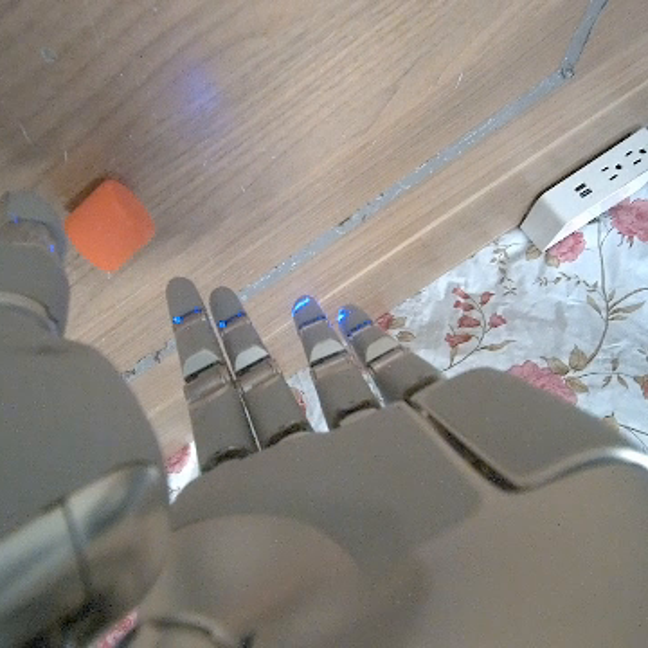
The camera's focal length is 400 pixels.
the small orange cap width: 1.2 inches.
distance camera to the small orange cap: 6.3 inches.
